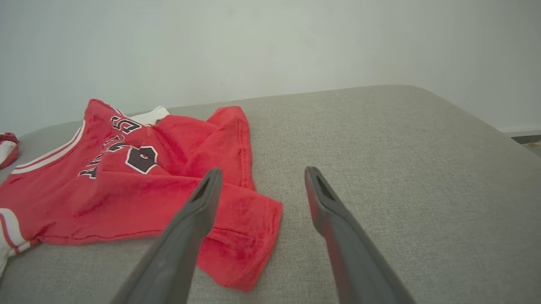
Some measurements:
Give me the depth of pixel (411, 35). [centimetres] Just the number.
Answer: 54.3
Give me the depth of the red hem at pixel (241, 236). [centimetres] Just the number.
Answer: 17.6
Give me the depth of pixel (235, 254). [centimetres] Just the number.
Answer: 17.1
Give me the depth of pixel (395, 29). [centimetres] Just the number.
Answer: 53.8
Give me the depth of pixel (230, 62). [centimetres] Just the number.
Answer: 59.7
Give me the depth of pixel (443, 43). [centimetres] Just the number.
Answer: 54.9
